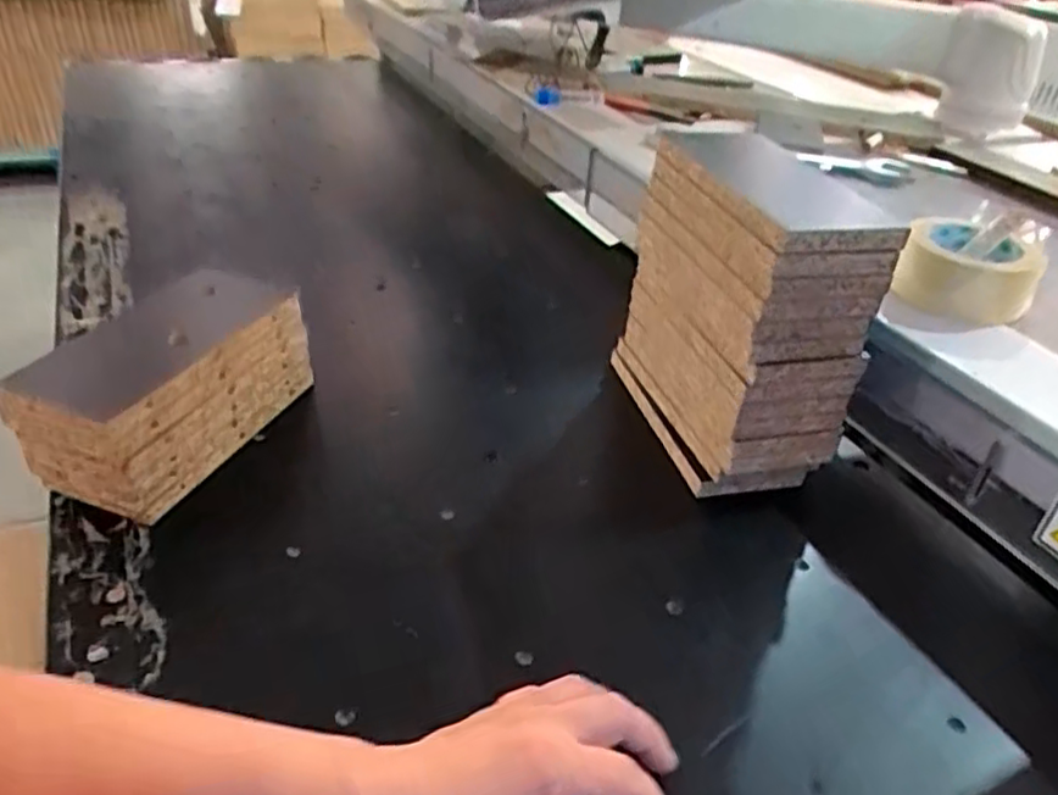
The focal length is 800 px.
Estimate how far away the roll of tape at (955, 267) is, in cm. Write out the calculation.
Edges: (893, 272), (1044, 272)
Physical size ≈ 13.2 cm
Apparent size = 1044 - 893 = 151 px
Depth = focal length × physical size / apparent size = 800 × 13.2 / 151 = 69.9 cm
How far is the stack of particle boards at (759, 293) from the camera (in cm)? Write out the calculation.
Edges: (802, 163), (694, 496)
Physical size ≈ 28.0 cm
Apparent size = √((802 - 694)² + (496 - 163)²) = 350 px
Depth = focal length × physical size / apparent size = 800 × 28.0 / 350 = 64.0 cm
